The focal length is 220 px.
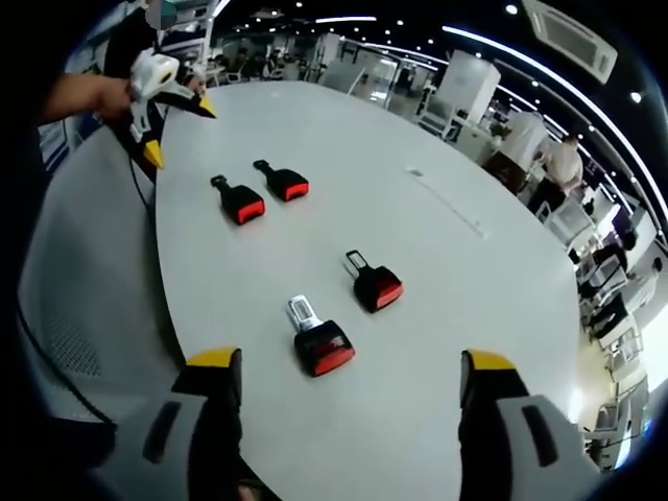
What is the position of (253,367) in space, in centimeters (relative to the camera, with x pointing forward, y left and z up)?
(18.8, 8.8, -11.2)

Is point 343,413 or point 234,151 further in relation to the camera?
point 234,151

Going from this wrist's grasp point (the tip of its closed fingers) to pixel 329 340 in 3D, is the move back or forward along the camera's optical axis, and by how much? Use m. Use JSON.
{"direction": "forward", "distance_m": 0.076}

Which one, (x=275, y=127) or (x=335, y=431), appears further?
(x=275, y=127)

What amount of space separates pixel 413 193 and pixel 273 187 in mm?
304

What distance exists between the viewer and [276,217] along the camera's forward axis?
32.6 cm

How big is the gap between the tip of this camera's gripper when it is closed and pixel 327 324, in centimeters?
9.2

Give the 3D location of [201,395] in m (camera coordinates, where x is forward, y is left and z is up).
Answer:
(0.064, 0.057, -0.057)

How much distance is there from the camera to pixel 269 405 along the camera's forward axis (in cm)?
16.8

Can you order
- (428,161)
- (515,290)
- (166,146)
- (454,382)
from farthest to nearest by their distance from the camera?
(428,161) > (166,146) > (515,290) > (454,382)

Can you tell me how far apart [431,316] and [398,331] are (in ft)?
0.19

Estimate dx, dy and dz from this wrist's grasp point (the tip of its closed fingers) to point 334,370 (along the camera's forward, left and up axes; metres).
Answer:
(0.081, 0.011, -0.055)

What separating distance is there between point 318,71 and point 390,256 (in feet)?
16.50

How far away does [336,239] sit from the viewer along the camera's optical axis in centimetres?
32.3

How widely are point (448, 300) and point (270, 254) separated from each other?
0.26m

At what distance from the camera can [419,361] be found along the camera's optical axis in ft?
0.75

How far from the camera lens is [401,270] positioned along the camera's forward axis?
31.3 centimetres

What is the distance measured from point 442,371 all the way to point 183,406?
0.26 meters

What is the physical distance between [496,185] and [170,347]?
43.33 inches

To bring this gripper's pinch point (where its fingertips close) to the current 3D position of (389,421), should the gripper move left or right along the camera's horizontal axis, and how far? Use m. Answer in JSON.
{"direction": "right", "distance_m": 0.046}

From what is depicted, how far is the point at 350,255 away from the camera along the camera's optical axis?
299mm

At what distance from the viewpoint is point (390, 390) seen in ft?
0.66

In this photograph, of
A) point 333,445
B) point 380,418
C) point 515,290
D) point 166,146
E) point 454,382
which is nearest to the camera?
point 333,445

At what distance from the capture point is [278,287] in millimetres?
254

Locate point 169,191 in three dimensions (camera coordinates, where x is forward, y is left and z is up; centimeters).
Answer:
(31.6, 33.0, 12.4)

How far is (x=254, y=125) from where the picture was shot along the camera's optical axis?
0.57 meters

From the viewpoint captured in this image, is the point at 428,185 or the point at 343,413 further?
the point at 428,185
